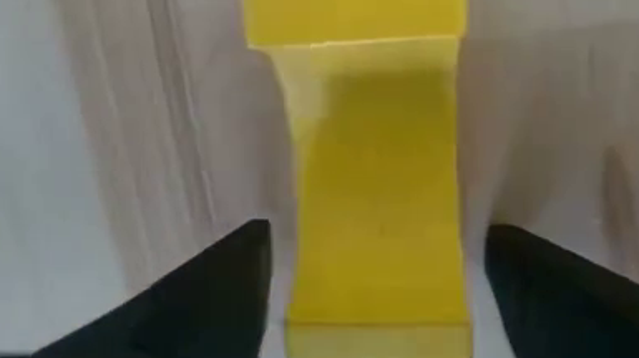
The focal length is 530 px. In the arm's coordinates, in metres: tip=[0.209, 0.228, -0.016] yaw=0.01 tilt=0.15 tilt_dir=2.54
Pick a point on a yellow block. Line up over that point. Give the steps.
Yellow block: at (379, 168)
Going straight down, the gripper lands at: (384, 235)
Gap right in the image ≈ -0.001 m
Gap up in the image ≈ 0.020 m
Image right, in the arm's axes = (cos(yaw), sin(yaw)) = (cos(0.01), sin(0.01)) = (1.000, 0.010)
Image up, in the arm's axes = (-sin(yaw), cos(yaw)) = (-0.010, 1.000)
Move = gap right * image right + gap up * image up = -0.001 * (1.000, 0.010) + 0.020 * (-0.010, 1.000) = (-0.001, 0.020) m
Target = tip + move = (0.209, 0.228) + (-0.001, 0.020) = (0.208, 0.248) m
Length of the move = sqrt((-0.001)^2 + 0.020^2) = 0.02002 m
Lined up to begin with (within 0.02 m)? 0.02002 >= 0.02, so no
